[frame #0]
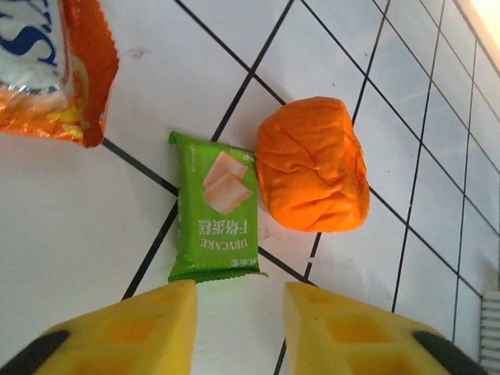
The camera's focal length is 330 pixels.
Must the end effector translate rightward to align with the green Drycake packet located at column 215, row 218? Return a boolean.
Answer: false
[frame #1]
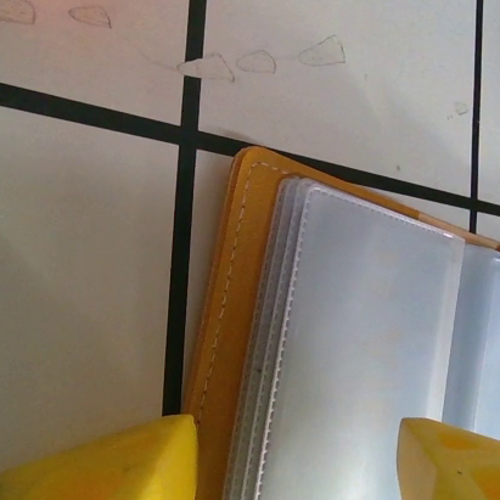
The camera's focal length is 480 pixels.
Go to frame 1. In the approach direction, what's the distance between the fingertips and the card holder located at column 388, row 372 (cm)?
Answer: 2.4 centimeters
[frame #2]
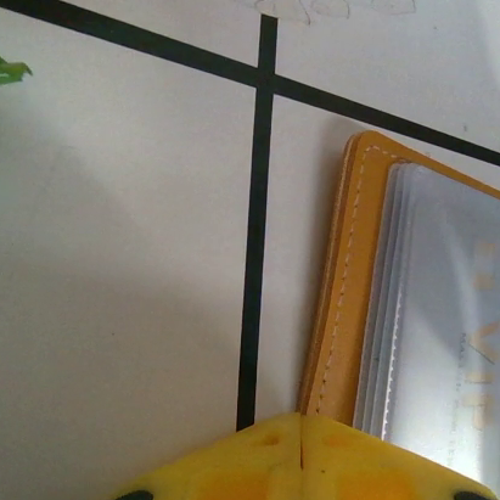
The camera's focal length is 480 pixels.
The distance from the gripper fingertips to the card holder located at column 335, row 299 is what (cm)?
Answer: 2.9 centimeters
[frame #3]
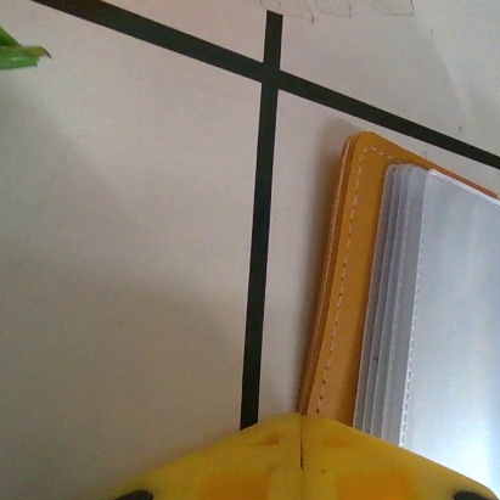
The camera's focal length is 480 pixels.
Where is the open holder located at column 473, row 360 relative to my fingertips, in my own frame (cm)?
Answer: 4.2 centimeters to the right / 0.2 centimeters up / 2.3 centimeters forward
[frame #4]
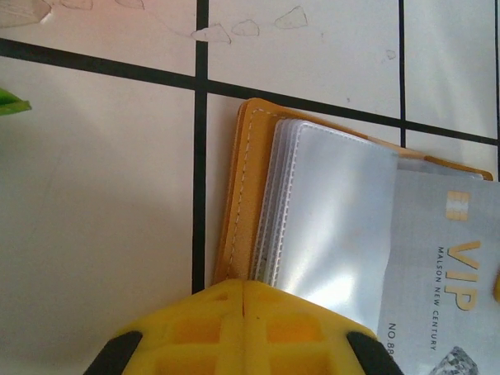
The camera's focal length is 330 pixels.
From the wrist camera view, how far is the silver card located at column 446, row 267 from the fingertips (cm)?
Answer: 8.3 centimeters
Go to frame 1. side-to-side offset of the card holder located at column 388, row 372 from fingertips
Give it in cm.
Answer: 2.3 centimeters to the right
